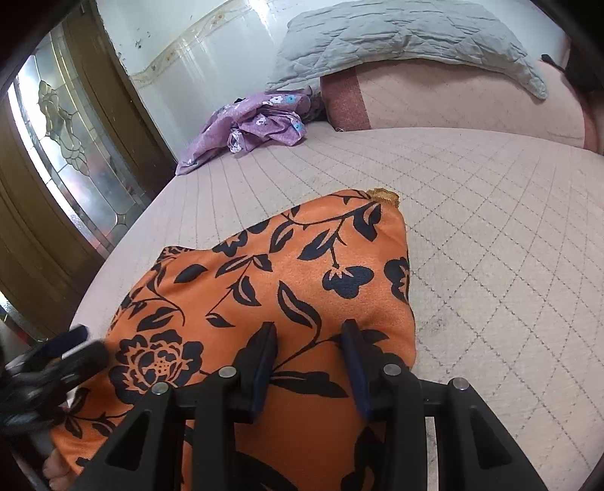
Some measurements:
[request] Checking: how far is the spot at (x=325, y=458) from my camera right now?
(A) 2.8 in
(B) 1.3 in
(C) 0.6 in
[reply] (A) 2.8 in
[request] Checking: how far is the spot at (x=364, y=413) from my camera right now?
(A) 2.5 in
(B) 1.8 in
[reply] (A) 2.5 in
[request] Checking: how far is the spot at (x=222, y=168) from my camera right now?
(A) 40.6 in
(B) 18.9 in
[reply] (B) 18.9 in
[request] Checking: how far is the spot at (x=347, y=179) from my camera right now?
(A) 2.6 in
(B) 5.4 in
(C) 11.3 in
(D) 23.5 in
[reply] (C) 11.3 in
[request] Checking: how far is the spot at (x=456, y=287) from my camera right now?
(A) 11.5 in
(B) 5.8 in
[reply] (B) 5.8 in
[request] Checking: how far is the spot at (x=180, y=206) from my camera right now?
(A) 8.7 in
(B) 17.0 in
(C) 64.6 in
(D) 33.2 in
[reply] (B) 17.0 in
